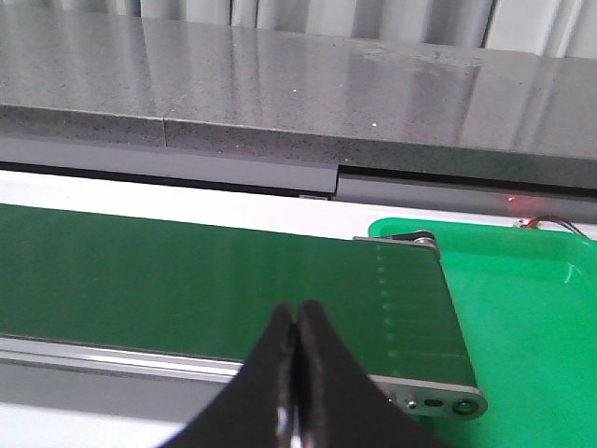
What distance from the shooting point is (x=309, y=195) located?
62.8 centimetres

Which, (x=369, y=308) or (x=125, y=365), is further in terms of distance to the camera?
(x=369, y=308)

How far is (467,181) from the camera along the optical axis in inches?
24.04

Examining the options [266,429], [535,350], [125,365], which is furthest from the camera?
[535,350]

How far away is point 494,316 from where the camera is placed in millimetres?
447

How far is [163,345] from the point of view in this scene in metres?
0.305

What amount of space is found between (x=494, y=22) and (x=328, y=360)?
1176 millimetres

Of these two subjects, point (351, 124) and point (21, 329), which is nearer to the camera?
point (21, 329)

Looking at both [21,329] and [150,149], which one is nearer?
[21,329]

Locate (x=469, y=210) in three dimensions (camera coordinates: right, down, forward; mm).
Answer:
(235, -4, 621)

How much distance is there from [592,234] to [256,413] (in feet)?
2.128

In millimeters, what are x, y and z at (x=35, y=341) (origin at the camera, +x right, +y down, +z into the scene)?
(-169, 83, 302)

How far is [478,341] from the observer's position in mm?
417

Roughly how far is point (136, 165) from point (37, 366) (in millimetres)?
348

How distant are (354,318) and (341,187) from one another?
30.3 centimetres

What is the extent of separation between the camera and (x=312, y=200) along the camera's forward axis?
618 mm

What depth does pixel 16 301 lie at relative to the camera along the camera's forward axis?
32.7cm

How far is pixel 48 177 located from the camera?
0.612 m

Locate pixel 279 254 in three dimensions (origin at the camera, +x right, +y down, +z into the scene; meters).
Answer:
(-0.014, 0.036, 0.396)

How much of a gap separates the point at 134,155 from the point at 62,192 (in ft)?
0.325

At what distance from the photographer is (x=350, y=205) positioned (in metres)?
0.611

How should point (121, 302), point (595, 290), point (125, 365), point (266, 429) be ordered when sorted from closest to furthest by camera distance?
point (266, 429) < point (125, 365) < point (121, 302) < point (595, 290)
